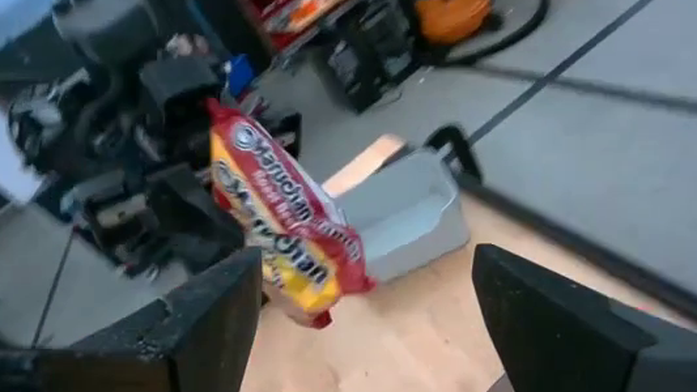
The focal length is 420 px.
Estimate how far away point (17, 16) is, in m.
4.18
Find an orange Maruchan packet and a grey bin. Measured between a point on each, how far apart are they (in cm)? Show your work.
Orange Maruchan packet: pixel (290, 217), depth: about 22.5 cm
Grey bin: pixel (400, 207), depth: about 65.5 cm
Offset in the image plane: about 13.6 cm
Depth offset = 65.5 - 22.5 = 43.0 cm
Distance = sqrt(offset in the image plane^2 + depth offset^2) = sqrt(13.6^2 + 43.0^2) = 45.1 cm
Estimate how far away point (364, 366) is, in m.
0.50
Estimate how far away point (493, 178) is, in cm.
185.8
